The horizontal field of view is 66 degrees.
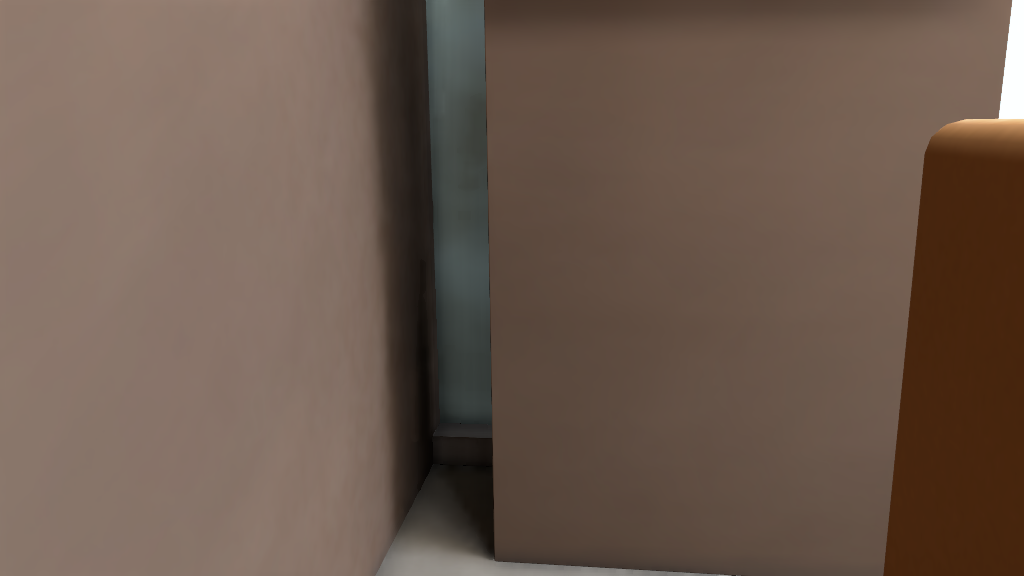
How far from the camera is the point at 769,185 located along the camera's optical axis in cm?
102.9

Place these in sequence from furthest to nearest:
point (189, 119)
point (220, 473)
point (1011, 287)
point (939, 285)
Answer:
point (220, 473), point (189, 119), point (939, 285), point (1011, 287)

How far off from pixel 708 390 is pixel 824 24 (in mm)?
502

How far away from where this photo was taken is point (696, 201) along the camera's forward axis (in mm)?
1045

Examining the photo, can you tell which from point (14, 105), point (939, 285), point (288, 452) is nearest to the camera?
point (939, 285)

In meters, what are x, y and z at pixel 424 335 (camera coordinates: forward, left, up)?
(1.449, 0.162, -0.088)

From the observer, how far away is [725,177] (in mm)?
1034

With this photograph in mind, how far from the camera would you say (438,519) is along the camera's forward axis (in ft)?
4.350

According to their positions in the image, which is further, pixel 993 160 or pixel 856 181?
pixel 856 181

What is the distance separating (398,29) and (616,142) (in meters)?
0.436

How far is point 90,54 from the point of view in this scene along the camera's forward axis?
1.679 feet

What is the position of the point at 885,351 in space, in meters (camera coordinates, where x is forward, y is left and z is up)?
(1.056, -0.505, -0.086)

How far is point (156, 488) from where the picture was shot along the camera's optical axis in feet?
1.948

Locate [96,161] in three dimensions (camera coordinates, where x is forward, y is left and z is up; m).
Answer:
(0.519, 0.276, 0.084)

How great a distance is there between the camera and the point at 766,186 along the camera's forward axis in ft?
3.379

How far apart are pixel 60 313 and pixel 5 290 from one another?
4.7cm

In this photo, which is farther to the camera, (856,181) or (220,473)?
(856,181)

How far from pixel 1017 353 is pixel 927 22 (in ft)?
2.981

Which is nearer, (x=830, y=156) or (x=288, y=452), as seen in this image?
(x=288, y=452)

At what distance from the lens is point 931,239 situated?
271mm

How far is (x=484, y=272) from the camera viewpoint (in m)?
1.515

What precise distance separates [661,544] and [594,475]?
0.476 feet

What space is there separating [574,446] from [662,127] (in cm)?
46.9
